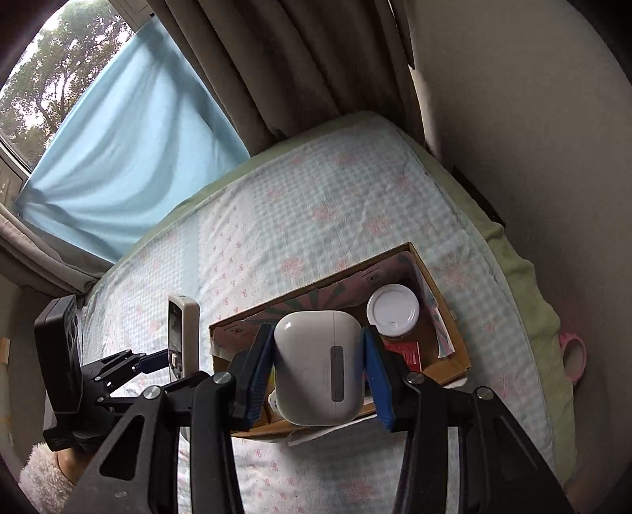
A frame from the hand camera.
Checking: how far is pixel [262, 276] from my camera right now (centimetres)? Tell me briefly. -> The distance between the lens and pixel [262, 276] is 46.4 centimetres.
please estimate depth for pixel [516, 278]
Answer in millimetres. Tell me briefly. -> Looking through the camera, pixel [516, 278] is about 292 millimetres away.
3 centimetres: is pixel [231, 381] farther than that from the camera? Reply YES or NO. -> YES
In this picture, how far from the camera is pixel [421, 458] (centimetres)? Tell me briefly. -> Pixel [421, 458] is at a depth of 4.2 centimetres.
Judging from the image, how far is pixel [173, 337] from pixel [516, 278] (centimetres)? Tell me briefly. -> As the crow flies, pixel [173, 337] to pixel [516, 278] is 46.8 centimetres.
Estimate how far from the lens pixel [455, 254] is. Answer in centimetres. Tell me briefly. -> From the lens, pixel [455, 254] is about 34.0 centimetres away.
